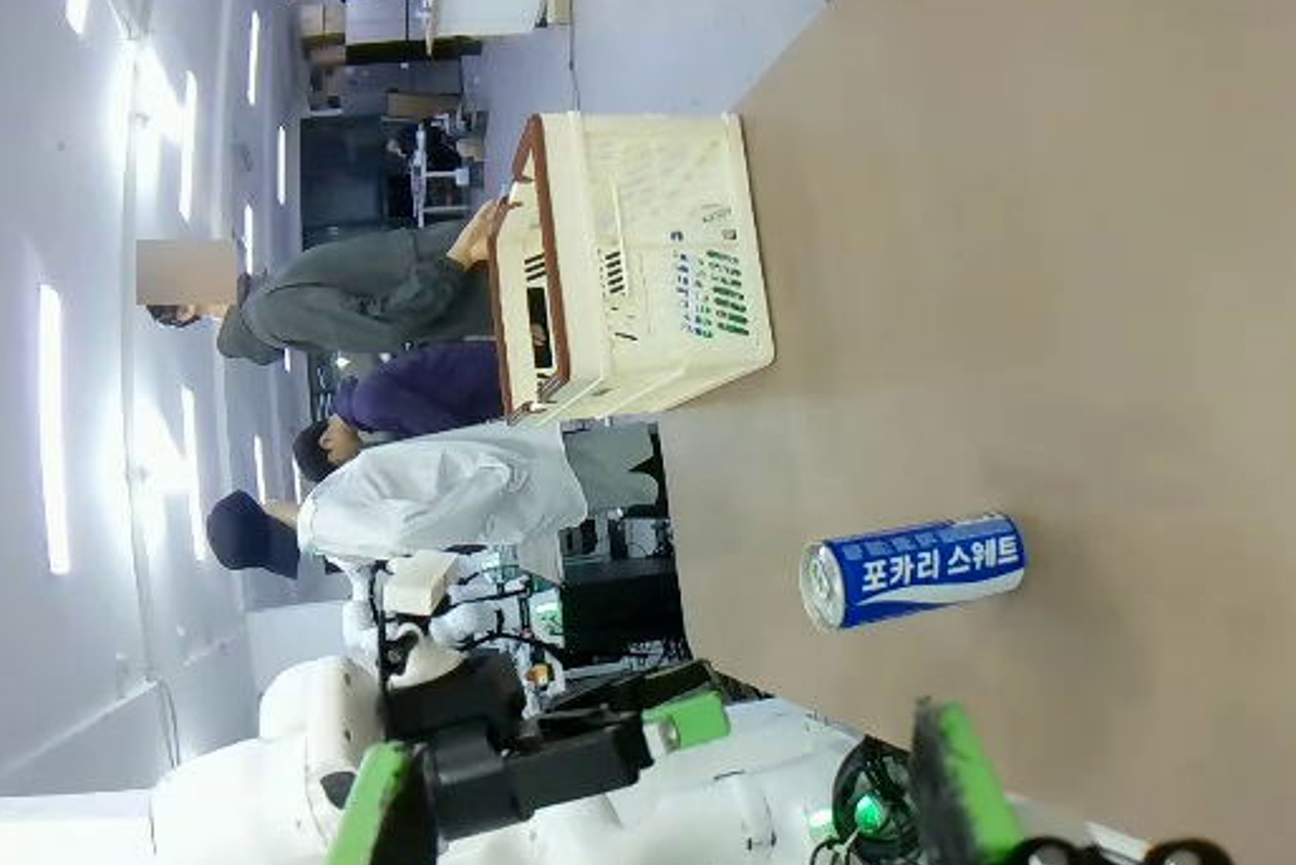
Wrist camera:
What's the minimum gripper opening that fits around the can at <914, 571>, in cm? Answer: Something like 4.8 centimetres.
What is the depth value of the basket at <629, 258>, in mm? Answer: Roughly 789 millimetres from the viewpoint.
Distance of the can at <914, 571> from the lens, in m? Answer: It's roughly 0.502 metres from the lens.
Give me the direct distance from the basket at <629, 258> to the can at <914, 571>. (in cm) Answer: Somewhere around 42.1 centimetres.
